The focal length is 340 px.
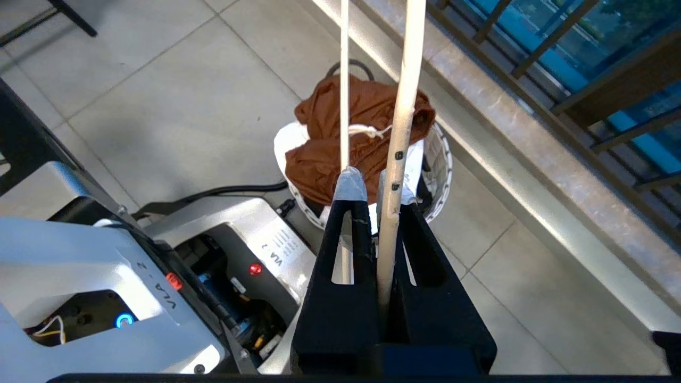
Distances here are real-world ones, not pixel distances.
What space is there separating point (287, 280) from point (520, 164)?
2.208ft

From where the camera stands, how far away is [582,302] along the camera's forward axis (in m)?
1.036

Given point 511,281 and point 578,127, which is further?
point 511,281

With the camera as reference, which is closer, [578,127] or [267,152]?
[578,127]

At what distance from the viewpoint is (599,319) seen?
1.027 metres

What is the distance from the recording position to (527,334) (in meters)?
1.016

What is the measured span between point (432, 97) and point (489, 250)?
0.499 meters

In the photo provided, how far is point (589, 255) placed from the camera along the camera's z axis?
95.1 centimetres

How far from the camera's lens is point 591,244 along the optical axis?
91.2 centimetres

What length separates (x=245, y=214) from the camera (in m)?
0.800

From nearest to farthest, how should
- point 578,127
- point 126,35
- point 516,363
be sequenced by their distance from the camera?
point 578,127 → point 516,363 → point 126,35

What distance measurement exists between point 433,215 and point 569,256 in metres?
0.579

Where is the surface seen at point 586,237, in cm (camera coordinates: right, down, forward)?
(64.5, 12.4, 90.9)

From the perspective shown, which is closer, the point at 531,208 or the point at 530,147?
the point at 530,147

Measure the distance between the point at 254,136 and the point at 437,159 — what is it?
23.30 inches

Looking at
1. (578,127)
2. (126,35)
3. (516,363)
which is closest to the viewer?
(578,127)

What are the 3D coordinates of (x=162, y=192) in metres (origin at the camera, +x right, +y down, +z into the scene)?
(-0.552, 0.004, 1.051)

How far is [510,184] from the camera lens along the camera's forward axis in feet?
3.321

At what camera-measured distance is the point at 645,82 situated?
2.107ft

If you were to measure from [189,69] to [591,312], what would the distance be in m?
1.482

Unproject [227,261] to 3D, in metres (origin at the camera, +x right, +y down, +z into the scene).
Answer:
(-0.265, 0.163, 0.791)

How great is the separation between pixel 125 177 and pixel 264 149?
0.431 metres

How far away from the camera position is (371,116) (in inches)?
26.11
